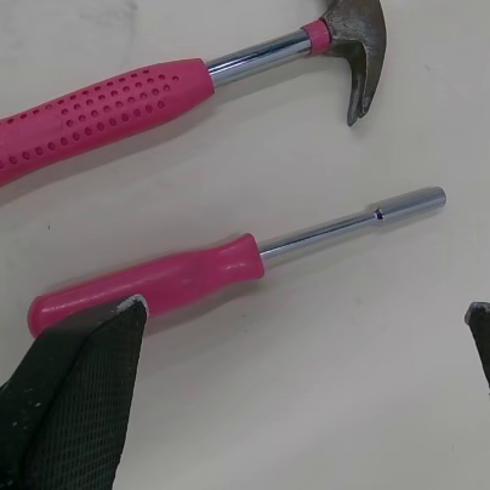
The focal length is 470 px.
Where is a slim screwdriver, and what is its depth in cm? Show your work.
Location: (175, 281)
Opposite edges: (29, 328), (445, 196)
Apparent span = sqrt((445 - 29)^2 + (328 - 196)^2) = 436 px
True span ≈ 17.0 cm
Depth = focal length * true span / apparent span = 470 * 17.0 / 436 = 18.3 cm
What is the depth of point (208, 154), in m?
0.188
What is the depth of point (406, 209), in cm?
19.7
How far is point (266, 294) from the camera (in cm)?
19.4
